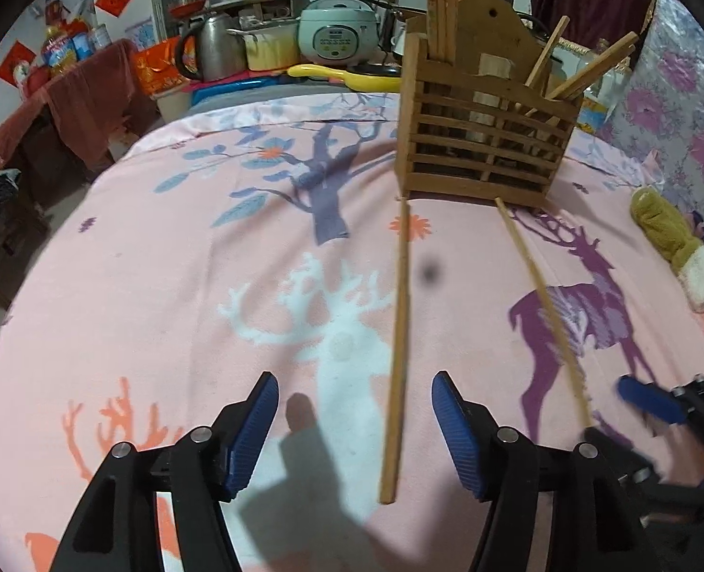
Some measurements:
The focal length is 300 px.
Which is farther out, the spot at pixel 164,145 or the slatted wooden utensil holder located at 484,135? spot at pixel 164,145
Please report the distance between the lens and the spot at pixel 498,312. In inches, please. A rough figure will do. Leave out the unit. 7
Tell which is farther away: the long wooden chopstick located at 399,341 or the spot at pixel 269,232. spot at pixel 269,232
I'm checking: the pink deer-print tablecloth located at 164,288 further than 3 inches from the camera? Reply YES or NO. YES
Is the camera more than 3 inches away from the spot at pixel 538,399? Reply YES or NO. YES
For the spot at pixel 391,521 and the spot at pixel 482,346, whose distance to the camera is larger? spot at pixel 482,346
